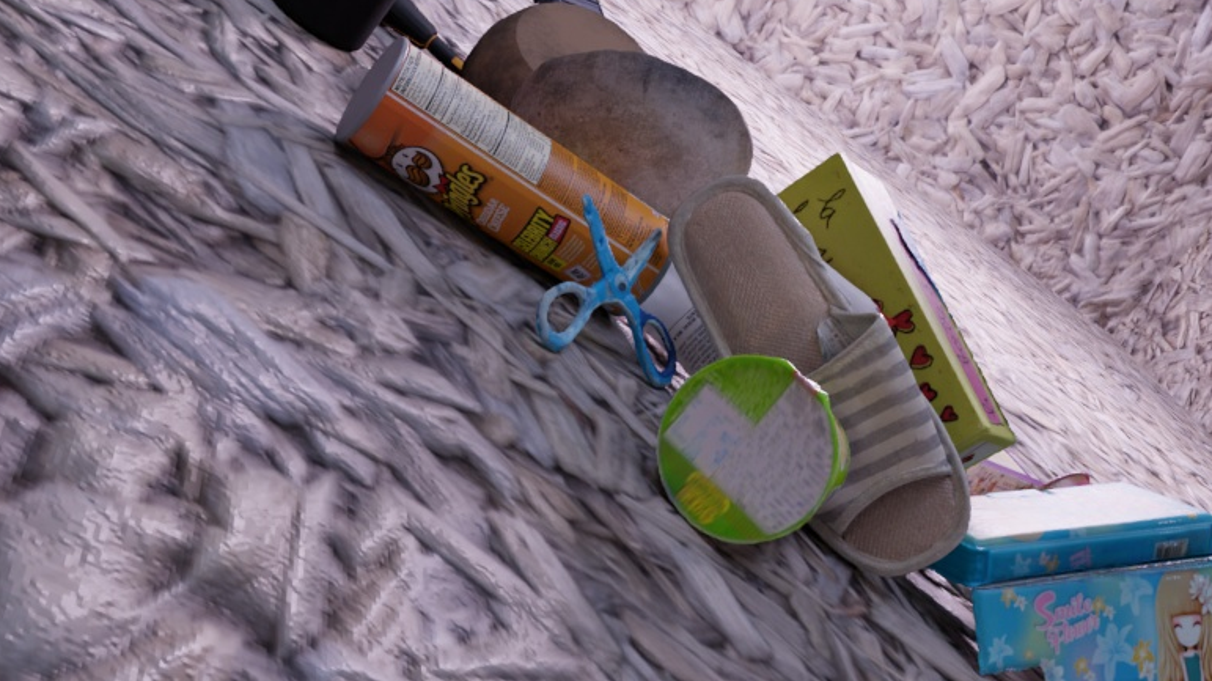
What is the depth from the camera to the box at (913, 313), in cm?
98.0
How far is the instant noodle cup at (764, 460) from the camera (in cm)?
80.0
